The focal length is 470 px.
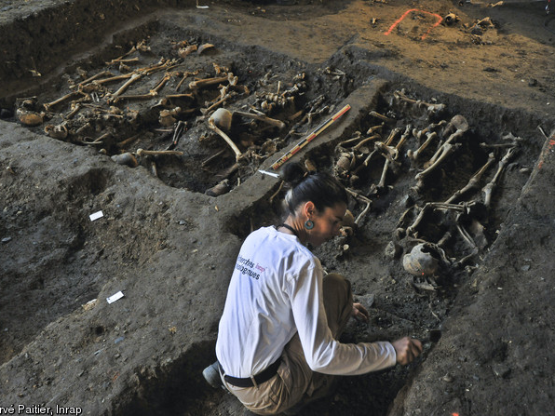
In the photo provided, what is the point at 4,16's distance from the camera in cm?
658

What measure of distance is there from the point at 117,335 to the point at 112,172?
199 centimetres

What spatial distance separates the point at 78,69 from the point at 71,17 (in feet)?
3.25

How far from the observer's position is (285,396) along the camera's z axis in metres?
2.30

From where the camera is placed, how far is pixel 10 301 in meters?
3.75

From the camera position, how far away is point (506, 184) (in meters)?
4.09

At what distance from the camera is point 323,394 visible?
2.55m

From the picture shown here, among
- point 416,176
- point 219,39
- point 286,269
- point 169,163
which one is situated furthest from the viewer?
point 219,39

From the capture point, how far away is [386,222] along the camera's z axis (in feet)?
13.4

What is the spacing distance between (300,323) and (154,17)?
7104mm

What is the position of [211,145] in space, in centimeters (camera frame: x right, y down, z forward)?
(-74, -71, 534)

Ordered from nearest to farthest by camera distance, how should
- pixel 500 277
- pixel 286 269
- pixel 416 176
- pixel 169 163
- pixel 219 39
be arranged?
pixel 286 269 < pixel 500 277 < pixel 416 176 < pixel 169 163 < pixel 219 39

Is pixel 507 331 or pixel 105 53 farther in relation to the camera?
pixel 105 53

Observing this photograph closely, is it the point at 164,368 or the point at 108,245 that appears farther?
the point at 108,245

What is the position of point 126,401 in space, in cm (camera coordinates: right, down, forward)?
(-85, 109, 266)

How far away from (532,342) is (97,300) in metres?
2.70

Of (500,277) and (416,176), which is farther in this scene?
(416,176)

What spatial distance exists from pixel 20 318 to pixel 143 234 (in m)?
1.12

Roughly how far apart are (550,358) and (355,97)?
12.3ft

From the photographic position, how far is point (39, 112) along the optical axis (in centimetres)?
602

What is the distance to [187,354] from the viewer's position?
2.84 metres

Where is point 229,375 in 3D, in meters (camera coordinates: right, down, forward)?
(-0.24, 0.83, 2.34)

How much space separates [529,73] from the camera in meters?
5.68
